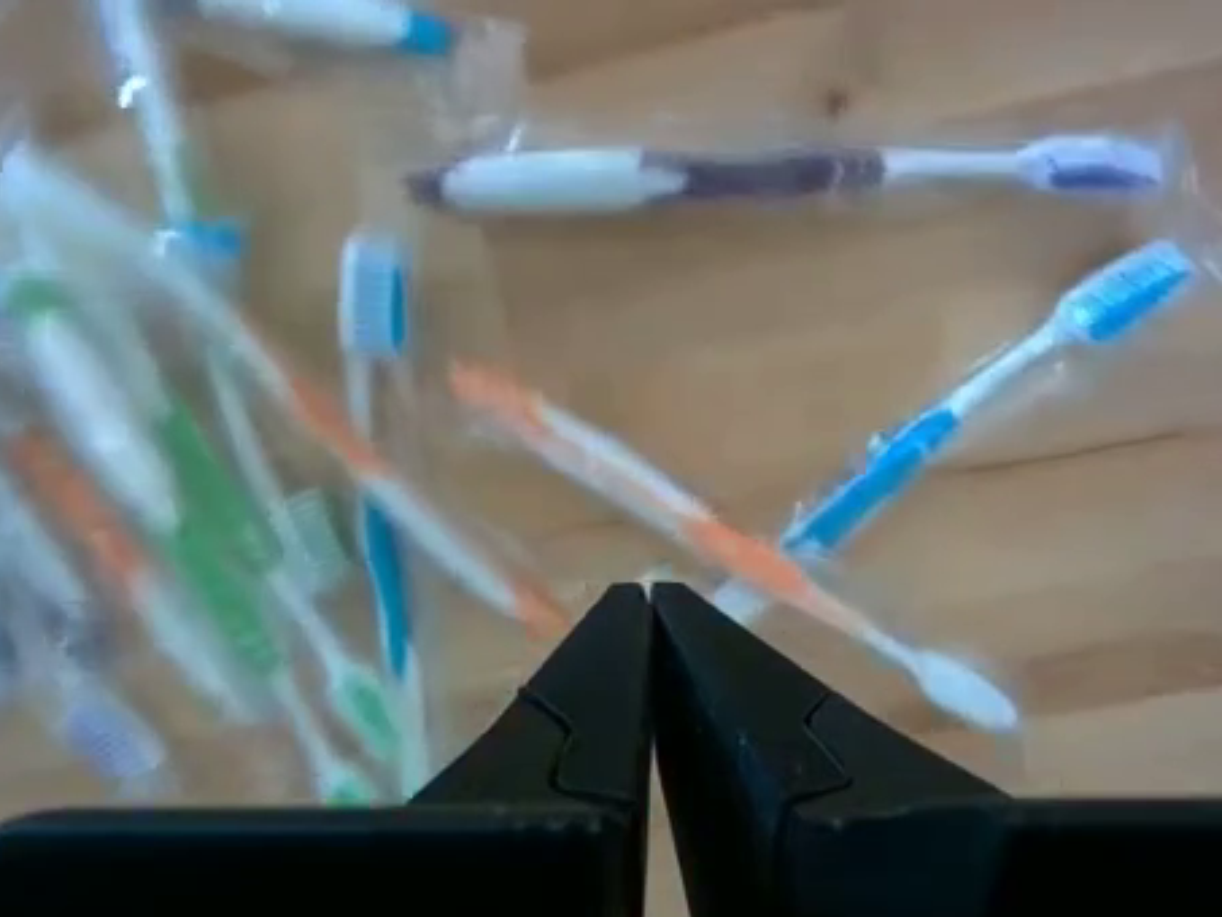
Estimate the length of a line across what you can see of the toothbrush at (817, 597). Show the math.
Actual span ≈ 20.1 cm
Edges: (452, 372), (1019, 722)
Span in pixels = sqrt((1019 - 452)^2 + (722 - 372)^2) = 666 px
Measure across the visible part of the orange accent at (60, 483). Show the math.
Actual span ≈ 4.8 cm
Edges: (21, 434), (133, 575)
Span in pixels = sqrt((133 - 21)^2 + (575 - 434)^2) = 180 px
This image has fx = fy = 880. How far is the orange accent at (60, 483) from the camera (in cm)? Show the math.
Distance from the camera = focal length * actual span / span in pixels = 880 * 4.8 / 180 = 23.5 cm
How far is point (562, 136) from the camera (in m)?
0.22
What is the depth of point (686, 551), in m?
0.25
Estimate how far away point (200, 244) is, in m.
0.21
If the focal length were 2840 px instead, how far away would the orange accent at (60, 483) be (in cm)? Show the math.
Distance from the camera = focal length * actual span / span in pixels = 2840 * 4.8 / 180 = 75.7 cm
